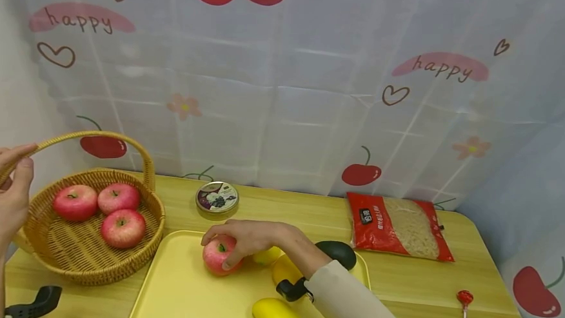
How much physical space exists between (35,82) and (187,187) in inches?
14.95

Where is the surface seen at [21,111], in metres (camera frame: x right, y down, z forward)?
(-0.511, -0.102, 0.591)

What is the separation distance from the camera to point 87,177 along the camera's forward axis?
2.157ft

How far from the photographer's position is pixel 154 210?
652 millimetres

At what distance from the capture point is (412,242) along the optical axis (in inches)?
26.73

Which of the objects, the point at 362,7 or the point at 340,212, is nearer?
the point at 362,7

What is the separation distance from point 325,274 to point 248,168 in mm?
381

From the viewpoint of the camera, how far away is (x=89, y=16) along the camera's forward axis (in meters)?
0.49

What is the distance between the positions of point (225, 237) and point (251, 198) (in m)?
0.19

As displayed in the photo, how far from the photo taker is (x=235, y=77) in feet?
1.85

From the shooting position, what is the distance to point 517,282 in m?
0.64

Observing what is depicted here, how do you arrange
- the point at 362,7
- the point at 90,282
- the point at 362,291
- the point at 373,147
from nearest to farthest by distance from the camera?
the point at 362,291 < the point at 362,7 < the point at 90,282 < the point at 373,147

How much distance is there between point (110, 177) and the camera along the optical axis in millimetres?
672

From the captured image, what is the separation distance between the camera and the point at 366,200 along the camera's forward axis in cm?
74.5

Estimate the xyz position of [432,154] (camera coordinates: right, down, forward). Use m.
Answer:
(0.333, -0.010, 0.693)

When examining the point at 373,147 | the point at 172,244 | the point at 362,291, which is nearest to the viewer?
the point at 362,291

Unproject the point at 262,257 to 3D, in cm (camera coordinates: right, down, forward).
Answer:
(-3.9, 20.9, 58.3)

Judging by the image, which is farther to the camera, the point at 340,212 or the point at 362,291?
the point at 340,212

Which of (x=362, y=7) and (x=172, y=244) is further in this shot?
(x=172, y=244)

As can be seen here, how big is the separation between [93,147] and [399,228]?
0.72m

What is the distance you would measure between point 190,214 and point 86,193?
0.710 ft

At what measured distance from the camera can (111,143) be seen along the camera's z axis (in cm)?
69.8

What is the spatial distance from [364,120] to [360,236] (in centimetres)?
27.8
